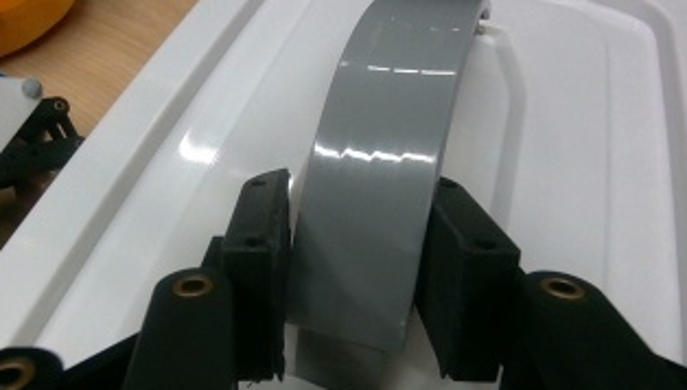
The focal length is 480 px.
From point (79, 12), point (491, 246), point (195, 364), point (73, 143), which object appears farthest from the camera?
point (79, 12)

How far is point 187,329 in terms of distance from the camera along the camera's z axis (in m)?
0.06

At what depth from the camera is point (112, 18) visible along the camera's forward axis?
34.7 cm

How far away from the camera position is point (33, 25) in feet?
1.02

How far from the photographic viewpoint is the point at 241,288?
2.93 inches

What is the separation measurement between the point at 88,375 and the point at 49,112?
207 millimetres

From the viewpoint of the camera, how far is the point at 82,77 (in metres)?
0.31

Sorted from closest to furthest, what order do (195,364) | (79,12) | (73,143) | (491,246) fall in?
1. (195,364)
2. (491,246)
3. (73,143)
4. (79,12)

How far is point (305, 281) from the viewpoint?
9.8 cm

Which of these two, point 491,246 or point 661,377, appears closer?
point 661,377

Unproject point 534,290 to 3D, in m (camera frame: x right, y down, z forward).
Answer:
(0.028, 0.014, 0.074)

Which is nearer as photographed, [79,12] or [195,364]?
[195,364]

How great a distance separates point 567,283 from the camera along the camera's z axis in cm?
7.6

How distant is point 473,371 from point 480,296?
0.045 ft

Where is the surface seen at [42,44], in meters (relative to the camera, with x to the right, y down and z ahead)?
(-0.220, -0.110, 0.326)

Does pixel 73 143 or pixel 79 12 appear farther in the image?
pixel 79 12

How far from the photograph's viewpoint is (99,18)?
13.62 inches

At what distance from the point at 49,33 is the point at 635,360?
0.40 metres

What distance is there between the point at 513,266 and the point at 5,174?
219 mm

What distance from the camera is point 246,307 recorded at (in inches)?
2.97

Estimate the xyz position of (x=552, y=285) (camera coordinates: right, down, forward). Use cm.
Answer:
(3.2, 1.4, 7.7)
